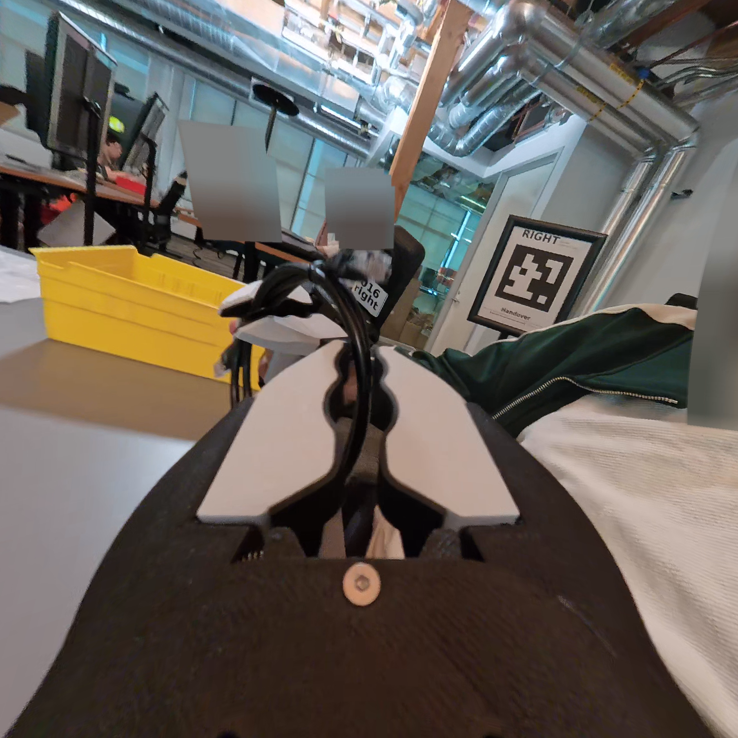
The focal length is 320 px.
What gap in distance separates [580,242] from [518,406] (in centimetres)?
71.0

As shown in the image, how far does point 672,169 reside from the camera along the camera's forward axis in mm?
2268

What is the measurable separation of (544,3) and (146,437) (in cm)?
289.4

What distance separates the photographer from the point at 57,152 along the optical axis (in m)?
0.919

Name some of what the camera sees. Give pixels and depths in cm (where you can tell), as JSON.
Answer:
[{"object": "green sleeve", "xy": [581, 359], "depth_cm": 34.6}, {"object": "framed marker sign", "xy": [536, 274], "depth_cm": 87.8}, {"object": "black coiled cable", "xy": [359, 359]}, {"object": "yellow bin", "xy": [125, 294], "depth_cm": 36.2}, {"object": "grey table", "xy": [72, 461], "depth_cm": 24.2}]

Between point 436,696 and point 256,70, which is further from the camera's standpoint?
point 256,70

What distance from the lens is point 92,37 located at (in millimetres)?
4968

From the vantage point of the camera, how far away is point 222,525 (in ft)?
0.205

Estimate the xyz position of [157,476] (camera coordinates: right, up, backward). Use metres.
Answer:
(-0.173, -0.089, -0.257)

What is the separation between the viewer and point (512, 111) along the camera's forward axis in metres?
2.906

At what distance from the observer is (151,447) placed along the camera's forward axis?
283 mm

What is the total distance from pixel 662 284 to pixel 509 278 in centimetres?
219.3

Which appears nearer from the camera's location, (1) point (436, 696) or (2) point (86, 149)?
(1) point (436, 696)

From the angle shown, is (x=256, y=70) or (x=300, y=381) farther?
(x=256, y=70)

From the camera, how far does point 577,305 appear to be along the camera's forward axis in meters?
2.698

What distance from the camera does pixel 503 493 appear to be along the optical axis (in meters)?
0.068

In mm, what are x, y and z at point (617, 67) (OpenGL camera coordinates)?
(1535, 1863, -1969)
